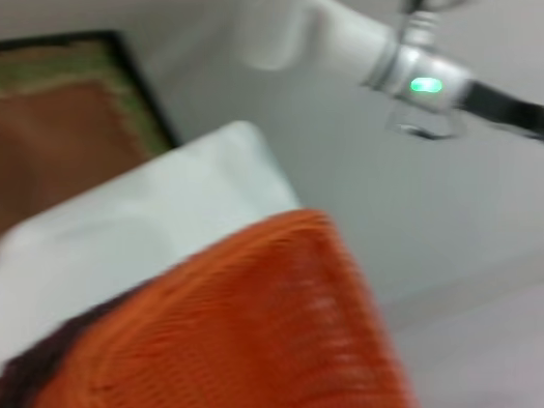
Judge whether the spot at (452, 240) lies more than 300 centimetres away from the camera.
No

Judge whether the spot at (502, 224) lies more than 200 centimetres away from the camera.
No

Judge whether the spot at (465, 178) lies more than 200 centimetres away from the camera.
No

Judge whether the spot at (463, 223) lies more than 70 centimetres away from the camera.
Yes

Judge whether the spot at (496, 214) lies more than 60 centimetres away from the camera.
Yes

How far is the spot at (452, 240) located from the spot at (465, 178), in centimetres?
15.0 centimetres

